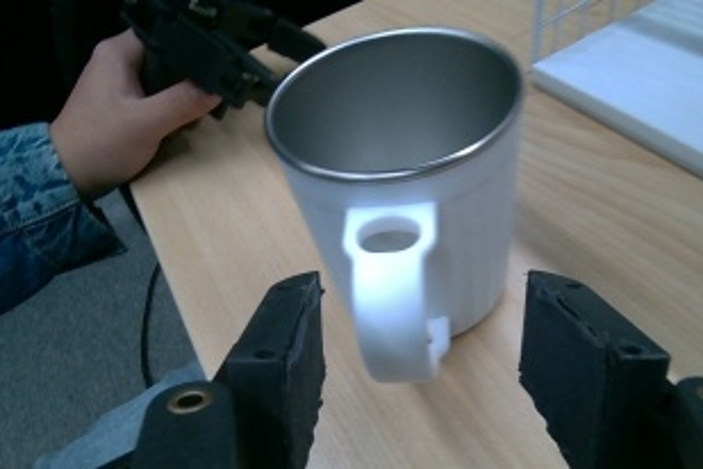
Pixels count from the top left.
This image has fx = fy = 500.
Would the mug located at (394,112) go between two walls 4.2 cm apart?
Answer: No
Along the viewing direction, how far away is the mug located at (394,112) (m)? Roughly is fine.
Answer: Roughly 0.19 m.
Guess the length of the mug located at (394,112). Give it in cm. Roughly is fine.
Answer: 12 cm.
